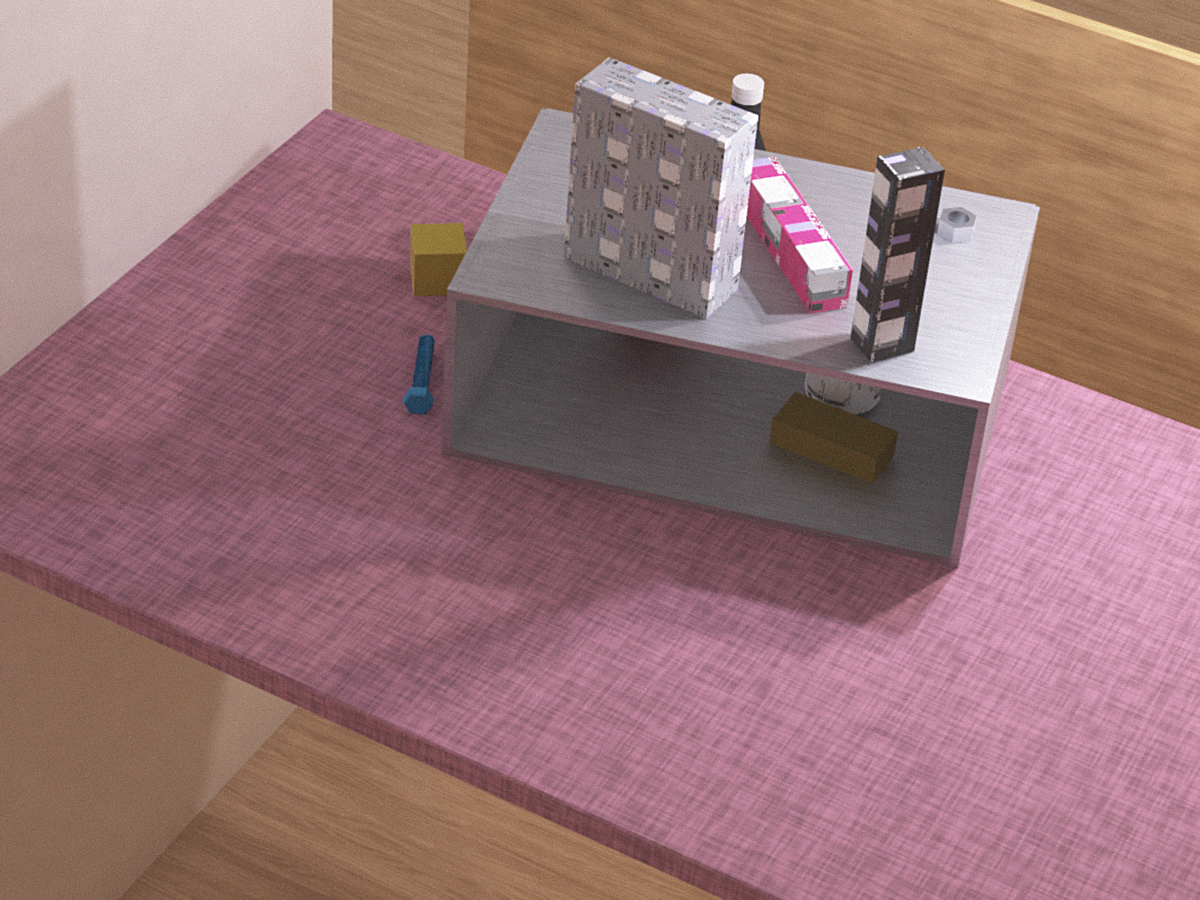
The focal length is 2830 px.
**What's the camera depth reading for the block at [833, 437] in meters? Digits only.**
2.65

**What's the distance to the surface at [847, 309] from the camera position in meters? Digits only.**
2.55

**Depth estimate for the surface at [29, 20], please. I need it in meters. Digits only.**
2.53

**Estimate the distance between the camera and the bolt at [421, 378]. I need it in meters. Digits only.**
2.71

**Camera distance of the box at [658, 186] in meters? Digits only.**
2.47

**So how far is the surface at [847, 309] from the block at [833, 437] in meters? Digits only.**
0.15

**distance from camera to the surface at [1022, 358] in meters? Digits only.**
3.25

**From this vantage point, how far off is the surface at [458, 324] in meters? Digits only.**
2.57

